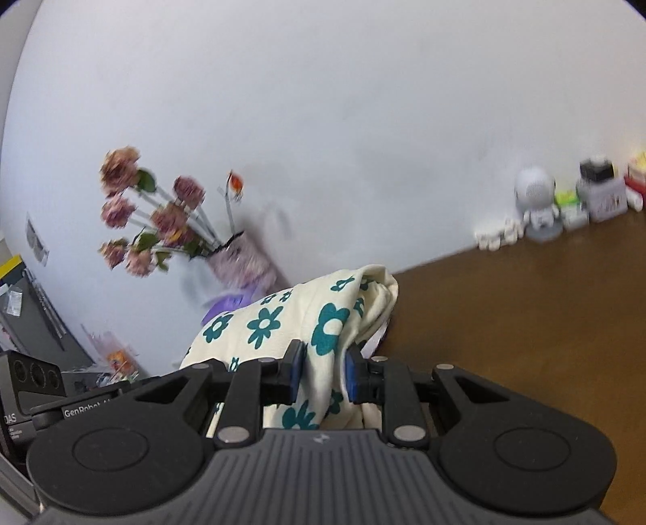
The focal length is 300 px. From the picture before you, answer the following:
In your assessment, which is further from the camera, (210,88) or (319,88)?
(210,88)

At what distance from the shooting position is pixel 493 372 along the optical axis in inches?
12.71

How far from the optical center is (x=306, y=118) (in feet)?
1.881

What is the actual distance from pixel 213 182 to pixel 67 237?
1.194 m

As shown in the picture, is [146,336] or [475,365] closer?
[475,365]

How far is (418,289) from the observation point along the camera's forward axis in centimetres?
57.5

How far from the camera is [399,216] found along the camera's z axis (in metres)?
0.629

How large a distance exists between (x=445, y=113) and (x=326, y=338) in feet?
1.757

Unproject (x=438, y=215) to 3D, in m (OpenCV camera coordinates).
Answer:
(0.244, -0.123, 0.597)

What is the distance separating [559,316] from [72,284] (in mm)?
2260

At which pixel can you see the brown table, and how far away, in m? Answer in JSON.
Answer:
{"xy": [525, 323], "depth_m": 0.350}

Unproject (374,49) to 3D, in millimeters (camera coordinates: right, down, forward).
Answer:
(97, -426, 452)

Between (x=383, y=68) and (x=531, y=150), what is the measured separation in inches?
12.97

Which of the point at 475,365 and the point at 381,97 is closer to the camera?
the point at 475,365

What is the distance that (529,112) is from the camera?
16.30 inches

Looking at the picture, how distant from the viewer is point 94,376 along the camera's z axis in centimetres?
186.5

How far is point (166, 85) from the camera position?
603 millimetres

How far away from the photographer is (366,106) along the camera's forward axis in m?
0.523
